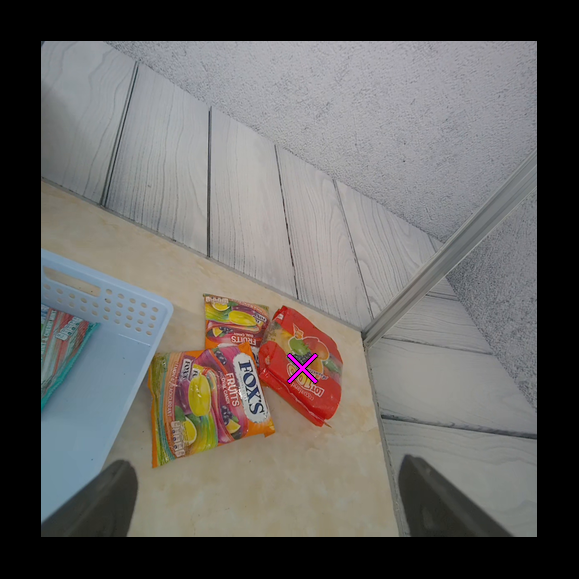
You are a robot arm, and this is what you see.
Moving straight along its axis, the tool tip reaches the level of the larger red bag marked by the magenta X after 28 centimeters.
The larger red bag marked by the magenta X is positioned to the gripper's right.
